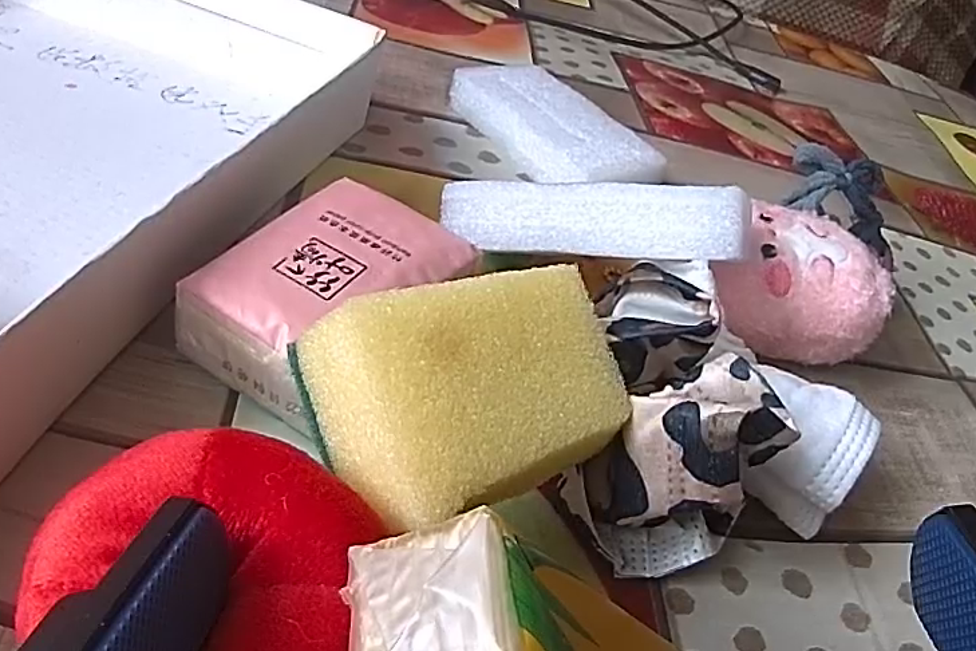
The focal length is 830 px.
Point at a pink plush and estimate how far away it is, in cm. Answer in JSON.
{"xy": [814, 283], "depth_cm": 25.9}
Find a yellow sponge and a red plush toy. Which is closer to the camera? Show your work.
Yellow sponge: pixel (467, 387), depth ≈ 14.6 cm
Red plush toy: pixel (284, 639), depth ≈ 10.4 cm
Compare the depths: 10.4 < 14.6
Closer: red plush toy
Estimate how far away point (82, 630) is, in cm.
7.3
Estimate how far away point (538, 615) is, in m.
0.10
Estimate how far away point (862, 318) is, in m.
0.26
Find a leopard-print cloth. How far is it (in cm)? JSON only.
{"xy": [688, 427], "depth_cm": 16.5}
